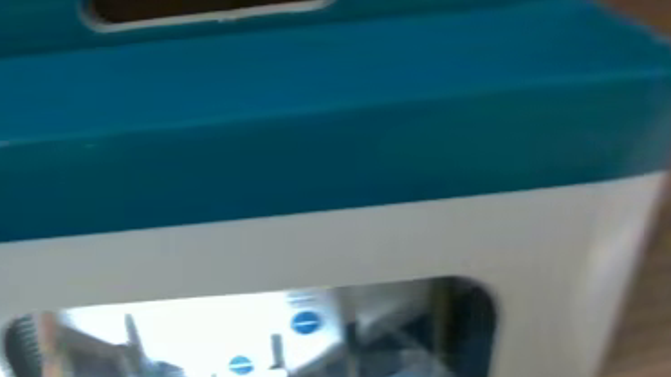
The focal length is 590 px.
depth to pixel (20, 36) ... 2 inches
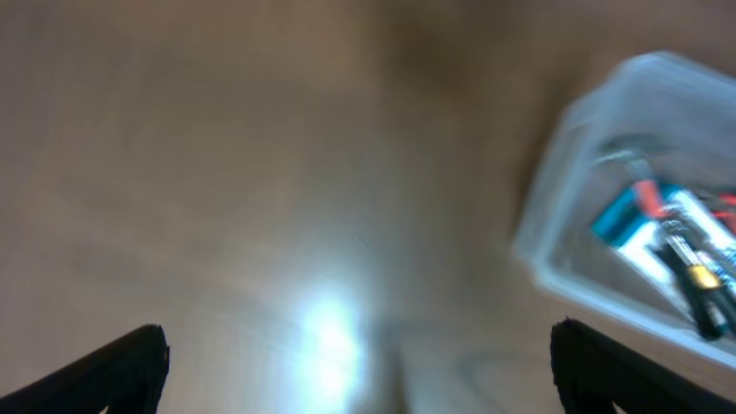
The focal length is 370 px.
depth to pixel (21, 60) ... 15 inches
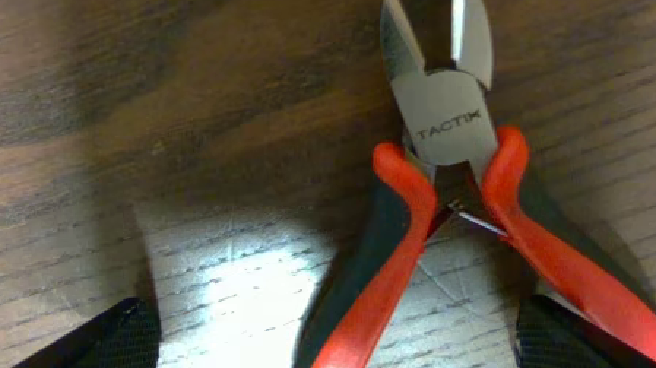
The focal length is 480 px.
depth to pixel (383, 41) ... 3 inches
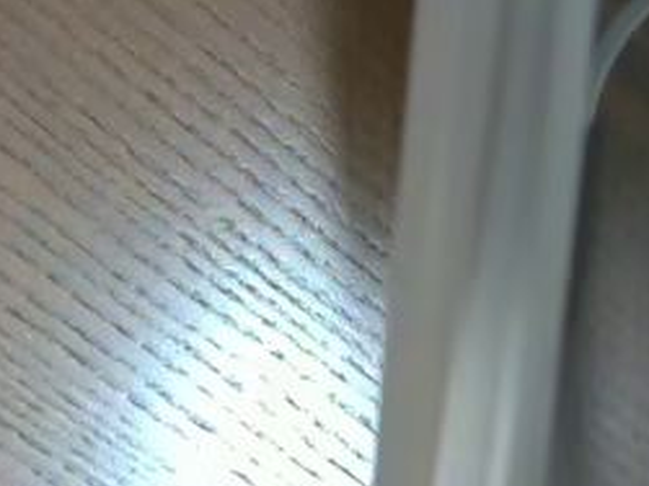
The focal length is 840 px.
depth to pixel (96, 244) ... 5 inches
